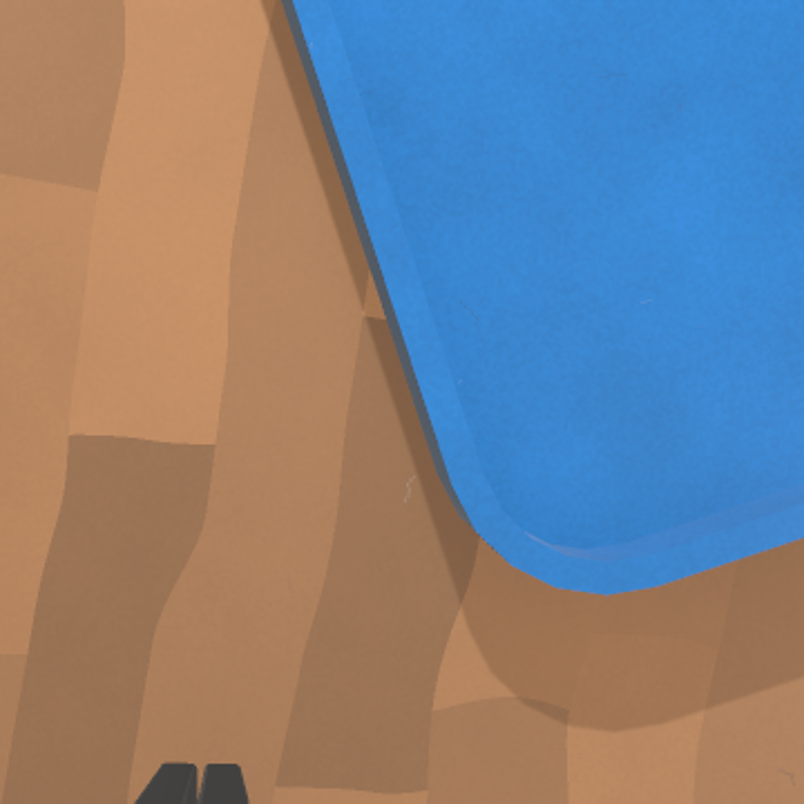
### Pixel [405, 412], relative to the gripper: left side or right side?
right

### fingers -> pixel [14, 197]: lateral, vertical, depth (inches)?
1.1 in to the left, then 3.1 in up, then 0.6 in forward

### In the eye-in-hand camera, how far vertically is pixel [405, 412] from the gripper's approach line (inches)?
1.9 in up

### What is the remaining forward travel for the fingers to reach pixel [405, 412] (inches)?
approximately 0.6 in

